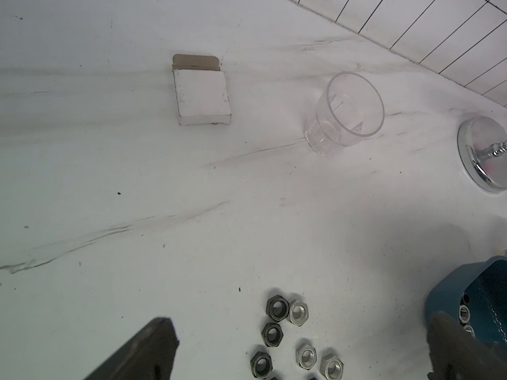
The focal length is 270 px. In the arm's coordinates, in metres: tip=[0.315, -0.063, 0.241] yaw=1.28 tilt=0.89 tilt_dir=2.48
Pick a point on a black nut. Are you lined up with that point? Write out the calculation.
Black nut: at (270, 333)
Spot straight below the gripper: (206, 292)
Error right in the image ≈ 0.073 m
Error up in the image ≈ -0.042 m
Image right, in the arm's axes = (cos(yaw), sin(yaw)) = (cos(1.28), sin(1.28)) = (0.287, 0.958)
Image up, in the arm's axes = (-sin(yaw), cos(yaw)) = (-0.958, 0.287)
Move = error right * image right + error up * image up = 0.073 * (0.287, 0.958) + (-0.042) * (-0.958, 0.287) = (0.061, 0.058) m
New position = tip + move = (0.315, -0.063) + (0.061, 0.058) = (0.376, -0.005) m
Distance to move = sqrt(0.061^2 + 0.058^2) = 0.084 m
Lined up (within 0.02 m)? 0.084 >= 0.02, so no
